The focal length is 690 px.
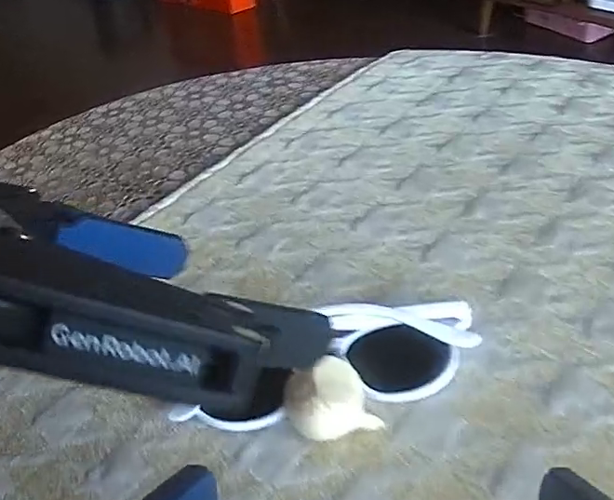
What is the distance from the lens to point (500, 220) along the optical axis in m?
0.34

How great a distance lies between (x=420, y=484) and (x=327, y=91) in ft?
1.07

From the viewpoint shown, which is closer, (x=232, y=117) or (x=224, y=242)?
(x=224, y=242)

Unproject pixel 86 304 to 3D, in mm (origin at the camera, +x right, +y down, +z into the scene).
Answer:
(-47, 11, 143)

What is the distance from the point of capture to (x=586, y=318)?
0.28 m

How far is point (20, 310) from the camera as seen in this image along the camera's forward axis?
137 millimetres

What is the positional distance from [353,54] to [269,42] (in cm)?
30.9

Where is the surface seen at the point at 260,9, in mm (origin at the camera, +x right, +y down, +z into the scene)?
(-170, -812, 2249)

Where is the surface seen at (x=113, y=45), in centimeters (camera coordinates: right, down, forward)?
(-66.7, -70.0, 223.2)

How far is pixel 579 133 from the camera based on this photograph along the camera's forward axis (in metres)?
0.41

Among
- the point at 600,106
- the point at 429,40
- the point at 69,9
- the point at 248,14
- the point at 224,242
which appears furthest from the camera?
the point at 69,9

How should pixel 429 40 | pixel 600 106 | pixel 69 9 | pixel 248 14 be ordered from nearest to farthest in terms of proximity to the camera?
pixel 600 106 → pixel 429 40 → pixel 248 14 → pixel 69 9

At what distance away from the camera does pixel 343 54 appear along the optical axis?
1811 millimetres

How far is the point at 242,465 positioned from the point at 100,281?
11.4 cm

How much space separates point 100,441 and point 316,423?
0.294 ft

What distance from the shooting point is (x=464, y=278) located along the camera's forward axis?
310mm

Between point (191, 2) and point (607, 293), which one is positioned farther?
point (191, 2)

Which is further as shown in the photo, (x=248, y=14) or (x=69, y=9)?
(x=69, y=9)

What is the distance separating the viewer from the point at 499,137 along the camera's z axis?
0.41 m

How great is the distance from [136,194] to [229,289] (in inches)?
5.14

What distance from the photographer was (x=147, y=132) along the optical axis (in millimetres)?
489

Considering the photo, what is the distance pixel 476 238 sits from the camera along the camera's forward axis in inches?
13.05

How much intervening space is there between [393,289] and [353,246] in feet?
0.13
